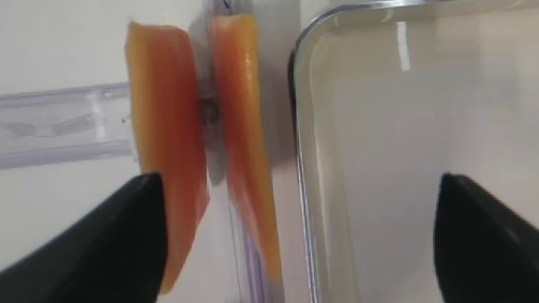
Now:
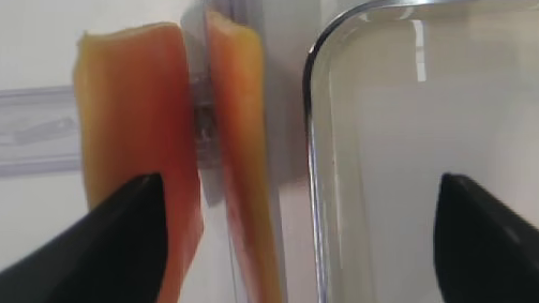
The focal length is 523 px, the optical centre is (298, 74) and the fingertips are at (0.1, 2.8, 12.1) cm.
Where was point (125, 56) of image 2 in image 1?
[158, 45]
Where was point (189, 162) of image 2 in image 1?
[197, 145]
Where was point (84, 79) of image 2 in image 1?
[133, 59]
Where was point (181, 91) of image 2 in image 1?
[191, 85]
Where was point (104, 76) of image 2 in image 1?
[146, 58]
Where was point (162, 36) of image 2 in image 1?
[178, 37]
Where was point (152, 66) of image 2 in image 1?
[173, 60]
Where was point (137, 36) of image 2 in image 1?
[165, 31]
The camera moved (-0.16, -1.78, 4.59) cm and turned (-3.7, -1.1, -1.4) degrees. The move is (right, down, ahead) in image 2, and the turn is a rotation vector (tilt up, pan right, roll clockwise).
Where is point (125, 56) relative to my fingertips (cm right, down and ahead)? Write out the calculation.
Match in image 1: (158, 45)
Lens distortion: small
With the camera's turn undone = (158, 45) rotated by (3.7, 1.1, 1.4) degrees = (169, 8)
Parallax in y = 8 - 56 = -48 px
Pixels from centre = 8 - 74 = -66 px
Depth = (focal length · move down - pixels from centre · move ahead) / parallax = (523 · (-1.78) - (-66) · 4.59) / (-48) = (-930.94 - (-302.94)) / (-48) = -628 / (-48) = 13.1 cm
Right of the camera = (x - centre x) · depth / focal length = (125 - 298) · 13.1 / 523 = -4.3 cm
Down from the camera = (y - centre y) · depth / focal length = (56 - 74) · 13.1 / 523 = -0.5 cm
From the fingertips = (right, down, depth) - fingertips = (-4.3, -0.5, 13.1) - (0.1, 2.8, 12.1) = (-4.4, -3.3, 1.0) cm
Between the fingers? no
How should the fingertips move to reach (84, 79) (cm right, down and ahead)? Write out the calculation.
Match in image 1: (133, 59)
Lens distortion: small
With the camera's turn undone = (133, 59) rotated by (3.7, 1.1, 1.4) degrees = (144, 21)
Parallax in x = 144 - 84 = 60 px
Pixels from centre = 144 - 298 = -154 px
Depth = (focal length · move right - pixels from centre · move ahead) / parallax = (523 · (-0.16) - (-154) · 4.59) / 60 = (-83.68 - (-706.86)) / 60 = 623.18 / 60 = 10.4 cm
Right of the camera = (x - centre x) · depth / focal length = (84 - 298) · 10.4 / 523 = -4.3 cm
Down from the camera = (y - centre y) · depth / focal length = (79 - 74) · 10.4 / 523 = 0.1 cm
From the fingertips = (right, down, depth) - fingertips = (-4.3, 0.1, 10.4) - (0.1, 2.8, 12.1) = (-4.4, -2.7, -1.7) cm
Between the fingers? no
